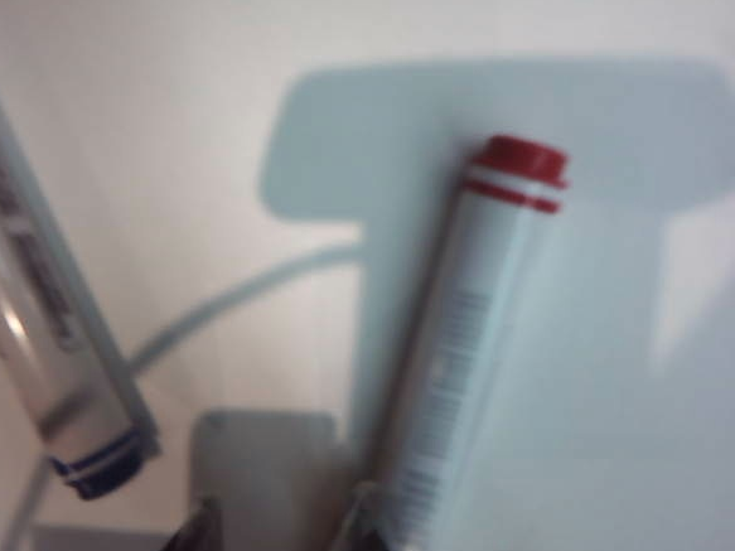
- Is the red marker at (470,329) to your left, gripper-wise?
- No
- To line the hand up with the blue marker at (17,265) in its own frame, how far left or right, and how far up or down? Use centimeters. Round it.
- Left by 5 cm / up by 3 cm
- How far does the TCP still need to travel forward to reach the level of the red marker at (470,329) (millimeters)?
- Around 18 mm
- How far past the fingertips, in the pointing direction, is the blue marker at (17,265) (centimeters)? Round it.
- Around 3 cm
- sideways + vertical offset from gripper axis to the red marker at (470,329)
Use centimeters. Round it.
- Right by 3 cm / up by 2 cm
